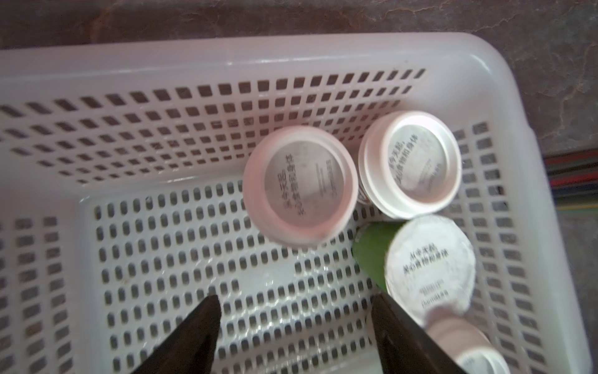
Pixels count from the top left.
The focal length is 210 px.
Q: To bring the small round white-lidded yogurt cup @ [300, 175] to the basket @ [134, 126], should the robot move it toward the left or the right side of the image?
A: left
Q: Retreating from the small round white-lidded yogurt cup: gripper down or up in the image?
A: down
